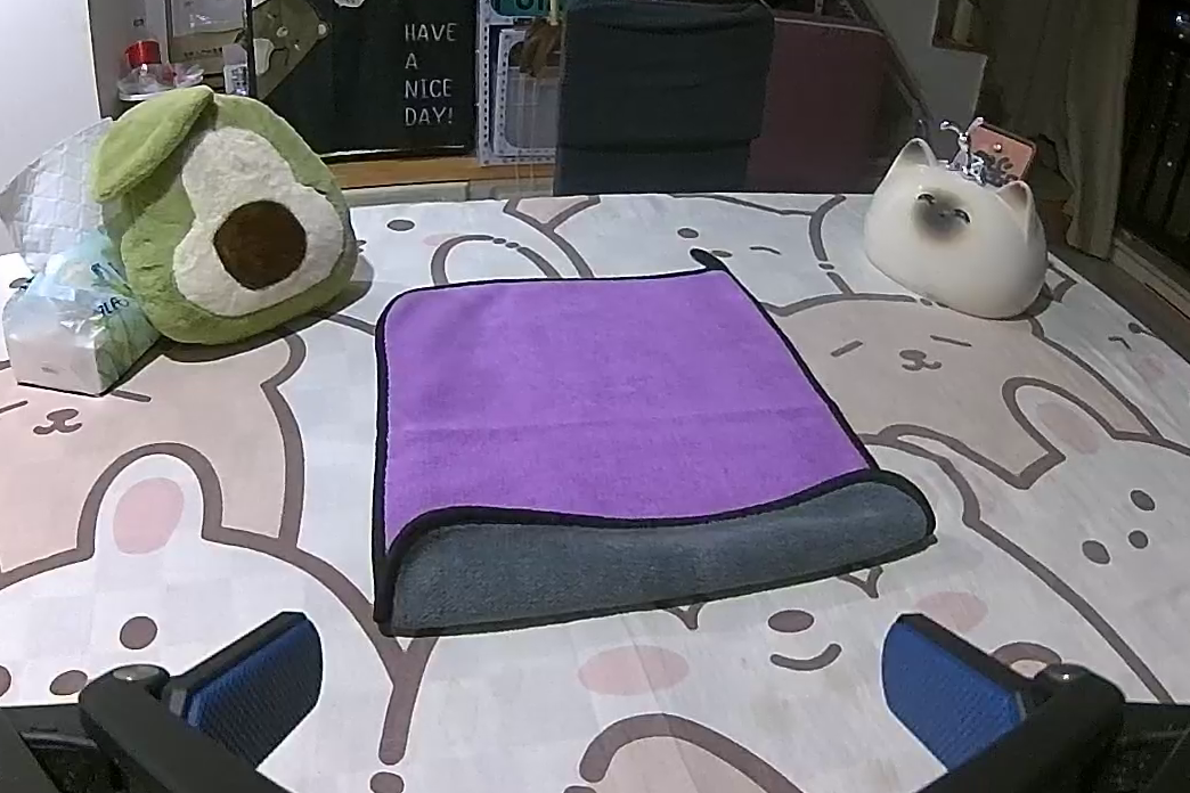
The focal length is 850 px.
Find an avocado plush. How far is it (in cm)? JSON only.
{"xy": [227, 220], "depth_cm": 52.8}
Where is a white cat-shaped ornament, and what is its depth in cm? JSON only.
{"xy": [961, 242], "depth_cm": 65.7}
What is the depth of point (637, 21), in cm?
127.7
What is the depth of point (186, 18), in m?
2.119
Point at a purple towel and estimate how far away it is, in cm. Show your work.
Location: (581, 406)
Edges: (378, 459), (850, 432)
Apparent size = √((850 - 378)² + (459 - 432)²) = 473 px
True size ≈ 29.2 cm
Depth = focal length · true size / apparent size = 850 · 29.2 / 473 = 52.5 cm
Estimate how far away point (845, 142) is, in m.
2.196
